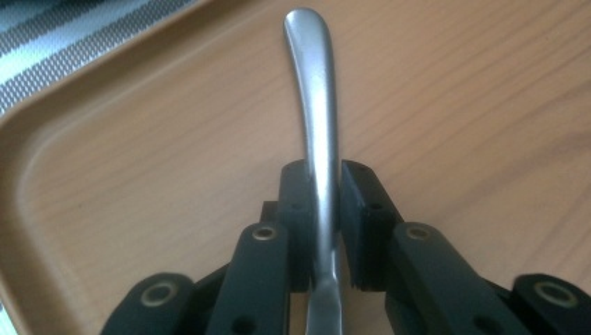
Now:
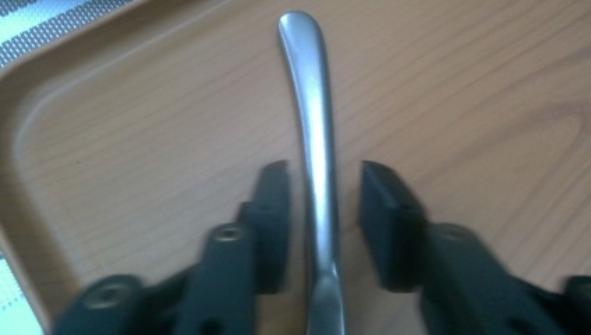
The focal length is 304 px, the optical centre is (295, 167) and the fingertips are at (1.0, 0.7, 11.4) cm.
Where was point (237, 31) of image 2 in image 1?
[245, 58]
